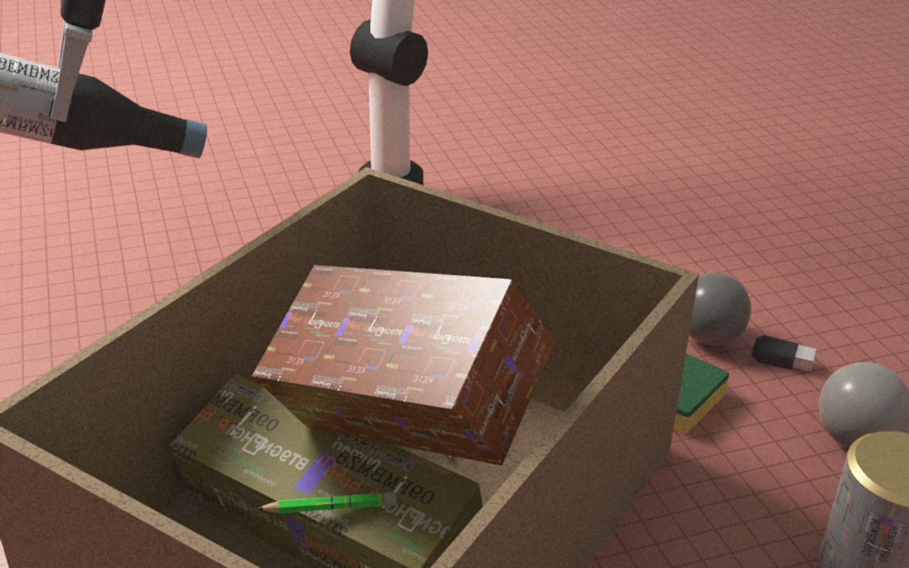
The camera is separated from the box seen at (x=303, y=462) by 76.0 cm.
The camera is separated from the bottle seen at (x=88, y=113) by 86.0 cm.
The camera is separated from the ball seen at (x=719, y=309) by 98.1 cm.
